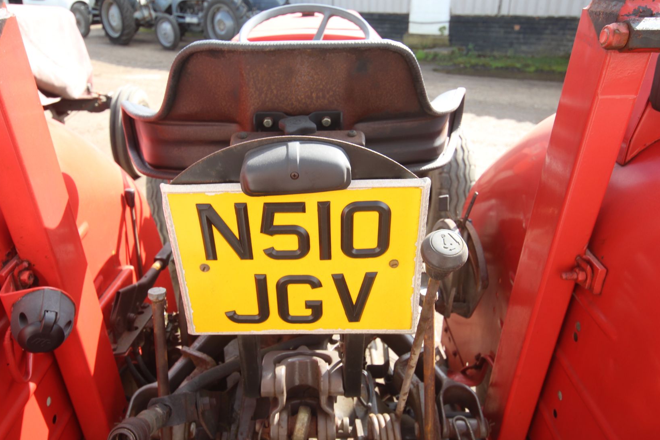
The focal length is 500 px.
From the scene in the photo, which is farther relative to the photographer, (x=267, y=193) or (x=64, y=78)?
(x=64, y=78)

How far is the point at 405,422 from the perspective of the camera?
163 cm

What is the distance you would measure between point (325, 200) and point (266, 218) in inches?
5.4

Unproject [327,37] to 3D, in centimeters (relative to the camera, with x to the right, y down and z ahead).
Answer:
(-1, -69, 189)

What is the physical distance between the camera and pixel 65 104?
3059mm

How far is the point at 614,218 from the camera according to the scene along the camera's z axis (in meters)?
1.19

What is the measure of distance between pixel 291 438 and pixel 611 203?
1.01m

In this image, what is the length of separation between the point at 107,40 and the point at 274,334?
1265 cm

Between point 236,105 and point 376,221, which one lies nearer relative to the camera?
point 376,221

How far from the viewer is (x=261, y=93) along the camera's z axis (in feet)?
4.11

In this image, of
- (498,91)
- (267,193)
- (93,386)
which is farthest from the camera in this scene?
(498,91)

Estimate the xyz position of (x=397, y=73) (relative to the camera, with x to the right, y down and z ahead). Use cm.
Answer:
(17, -37, 127)

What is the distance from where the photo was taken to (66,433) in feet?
4.54

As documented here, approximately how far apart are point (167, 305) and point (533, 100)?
6466mm

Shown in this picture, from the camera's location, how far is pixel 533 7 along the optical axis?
9216 mm

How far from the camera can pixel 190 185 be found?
105cm

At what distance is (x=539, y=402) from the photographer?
1.46 metres

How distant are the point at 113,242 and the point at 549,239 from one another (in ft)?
4.62

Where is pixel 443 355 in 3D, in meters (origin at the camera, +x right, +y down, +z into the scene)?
(0.52, 0.62, 2.29)

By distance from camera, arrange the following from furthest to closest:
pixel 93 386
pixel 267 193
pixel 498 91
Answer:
pixel 498 91, pixel 93 386, pixel 267 193

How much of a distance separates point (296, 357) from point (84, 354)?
1.91 ft

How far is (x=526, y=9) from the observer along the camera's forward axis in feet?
30.4

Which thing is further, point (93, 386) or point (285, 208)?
point (93, 386)
